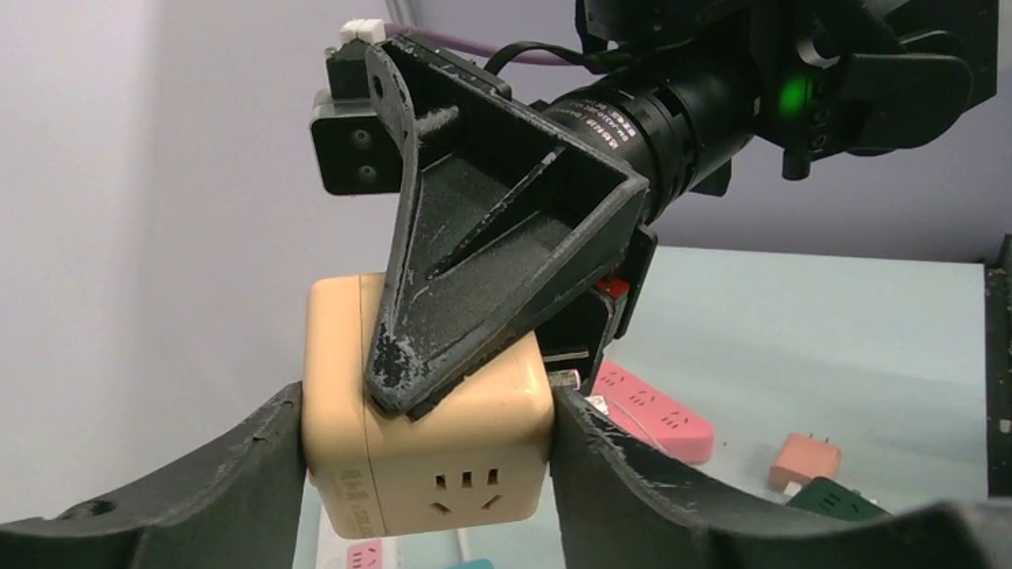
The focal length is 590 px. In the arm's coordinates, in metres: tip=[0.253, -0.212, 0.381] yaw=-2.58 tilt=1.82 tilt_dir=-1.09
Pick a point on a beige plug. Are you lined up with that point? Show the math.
Beige plug: pixel (442, 471)
Going straight down, the gripper lands at: (434, 402)
Offset right in the picture ~ 0.001 m
Offset up in the picture ~ -0.019 m
Picture right, in the arm's axes = (cos(yaw), sin(yaw)) = (cos(-2.58), sin(-2.58)) = (-0.846, -0.533)
Picture up, in the arm's axes = (-sin(yaw), cos(yaw)) = (0.533, -0.846)
Move = offset right * picture right + offset up * picture up = 0.001 * (-0.846, -0.533) + (-0.019) * (0.533, -0.846) = (-0.011, 0.016) m
Target = tip + move = (0.253, -0.212) + (-0.011, 0.016) = (0.242, -0.196) m
Length of the move = sqrt((-0.011)**2 + 0.016**2) = 0.019 m
Lined up (within 0.02 m)? 0.019 < 0.02, so yes
